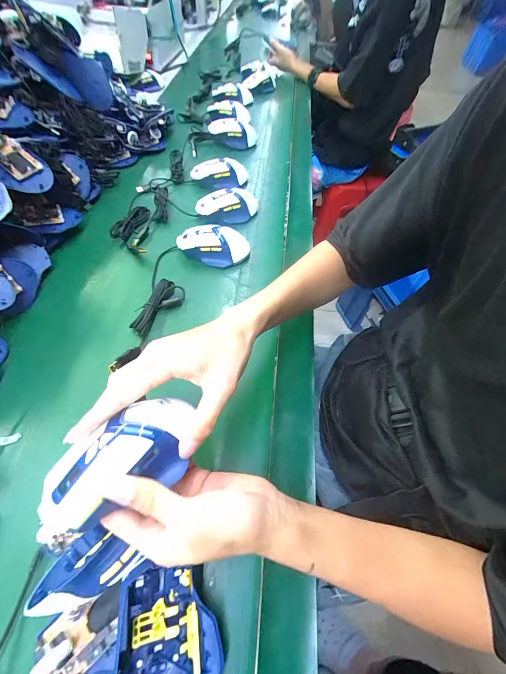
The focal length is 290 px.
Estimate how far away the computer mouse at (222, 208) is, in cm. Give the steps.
Edges: (195, 210), (258, 203)
Actual span: about 12.4 cm
Span in the image = sqrt((258 - 195)^2 + (210 - 203)^2) = 63 px
Depth = focal length * actual span / span in the image = 290 * 12.4 / 63 = 57.1 cm
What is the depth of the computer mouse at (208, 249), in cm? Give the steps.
Edges: (175, 240), (250, 253)
Actual span: about 12.9 cm
Span in the image = sqrt((250 - 175)^2 + (253 - 240)^2) = 76 px
Depth = focal length * actual span / span in the image = 290 * 12.9 / 76 = 49.2 cm
